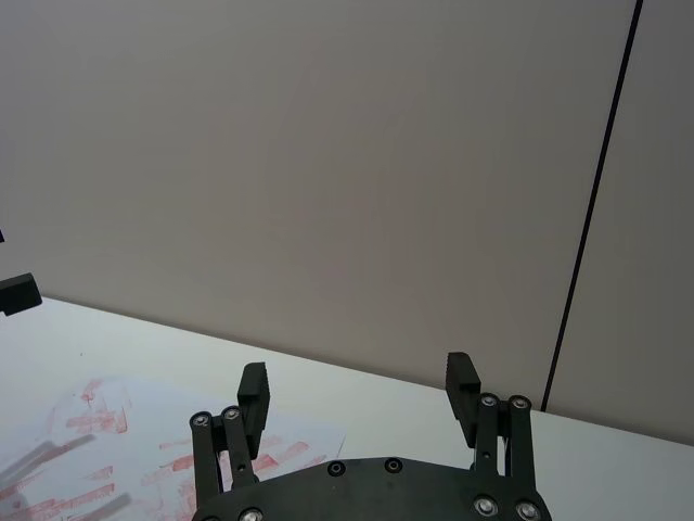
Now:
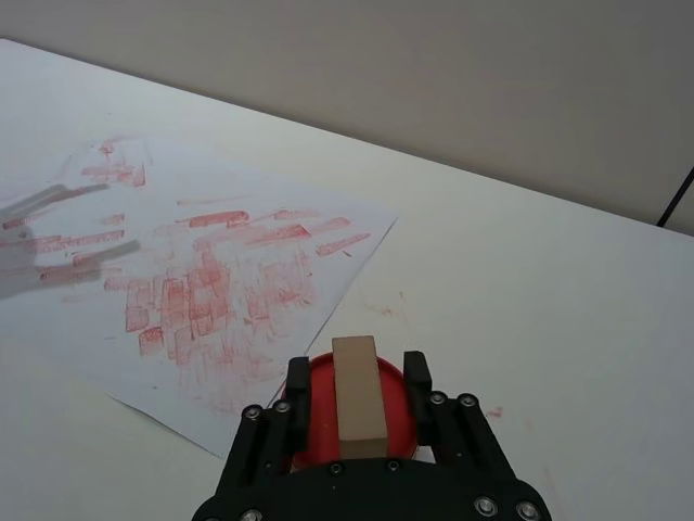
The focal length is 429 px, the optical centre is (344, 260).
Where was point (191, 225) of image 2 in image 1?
[174, 469]
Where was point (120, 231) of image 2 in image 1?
[110, 485]
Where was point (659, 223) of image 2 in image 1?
[542, 407]
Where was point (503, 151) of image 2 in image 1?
[420, 364]
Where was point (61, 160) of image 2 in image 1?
[46, 413]
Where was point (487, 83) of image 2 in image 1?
[399, 320]
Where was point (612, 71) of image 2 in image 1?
[480, 313]
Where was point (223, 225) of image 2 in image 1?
hidden
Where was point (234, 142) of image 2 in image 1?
[202, 375]
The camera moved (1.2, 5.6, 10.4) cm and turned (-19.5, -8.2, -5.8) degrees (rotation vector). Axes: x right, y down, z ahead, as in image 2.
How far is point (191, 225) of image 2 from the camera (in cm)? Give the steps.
Match in image 1: (174, 469)
Lens distortion: small
Without the rotation = (174, 469) rotated by (19.5, 8.2, 5.8) degrees = (243, 291)
Shift in y = 291 - 225 = 66 px
Pixels from centre = 291 - 260 = 31 px
Depth = (focal length * move down - pixels from centre * move ahead) / shift = (429 * 5.6 - 31 * 10.4) / 66 = (2402.4 - 322.4) / 66 = 2080 / 66 = 31.5 cm
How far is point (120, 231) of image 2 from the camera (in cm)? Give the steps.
Match in image 1: (110, 485)
Lens distortion: small
Without the rotation = (110, 485) rotated by (19.5, 8.2, 5.8) degrees = (191, 296)
Shift in x = 191 - 120 = 71 px
Pixels from centre = 191 - 344 = -153 px
Depth = (focal length * move right - pixels from centre * move ahead) / shift = (429 * 1.2 - (-153) * 10.4) / 71 = (514.8 - (-1591.2)) / 71 = 2106 / 71 = 29.7 cm
